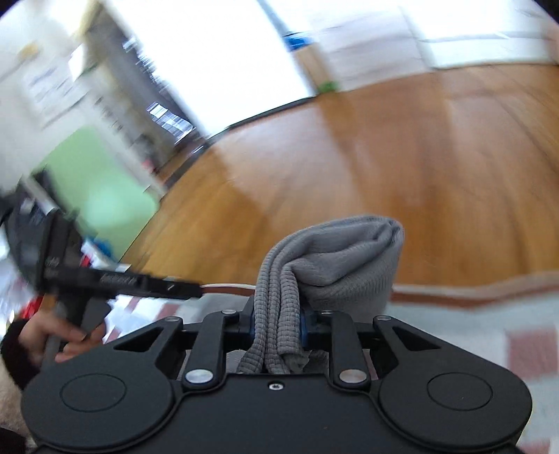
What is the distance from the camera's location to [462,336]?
0.216 meters

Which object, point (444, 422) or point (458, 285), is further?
point (458, 285)

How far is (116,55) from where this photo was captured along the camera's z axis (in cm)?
171.4

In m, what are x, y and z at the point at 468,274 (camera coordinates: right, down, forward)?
(0.240, 0.038, 0.259)

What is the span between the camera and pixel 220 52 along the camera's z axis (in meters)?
1.160

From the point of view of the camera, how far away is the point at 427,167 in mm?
426

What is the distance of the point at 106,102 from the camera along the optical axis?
182.4 cm

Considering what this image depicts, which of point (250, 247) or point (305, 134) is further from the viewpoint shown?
point (305, 134)

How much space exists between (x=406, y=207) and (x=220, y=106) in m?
1.504

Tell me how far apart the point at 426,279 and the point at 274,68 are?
1.275 meters

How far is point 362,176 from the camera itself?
0.512 m

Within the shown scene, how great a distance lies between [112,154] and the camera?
101.1cm

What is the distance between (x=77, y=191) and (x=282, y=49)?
45.13 inches

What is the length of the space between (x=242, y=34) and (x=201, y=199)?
0.926 m

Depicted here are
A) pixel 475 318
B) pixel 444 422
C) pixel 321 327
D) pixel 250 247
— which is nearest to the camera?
pixel 444 422

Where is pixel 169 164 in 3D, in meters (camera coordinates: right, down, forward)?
(-0.943, -0.697, 2.102)

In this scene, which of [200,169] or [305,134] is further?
[200,169]

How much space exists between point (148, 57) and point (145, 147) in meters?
0.976

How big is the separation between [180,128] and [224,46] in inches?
50.87

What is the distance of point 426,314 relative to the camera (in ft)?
0.851

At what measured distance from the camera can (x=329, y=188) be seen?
54.2 cm

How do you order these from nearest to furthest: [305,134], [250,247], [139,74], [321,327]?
[321,327] → [250,247] → [305,134] → [139,74]

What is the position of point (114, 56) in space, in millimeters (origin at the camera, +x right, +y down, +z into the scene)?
(-1598, -1859, 1708)
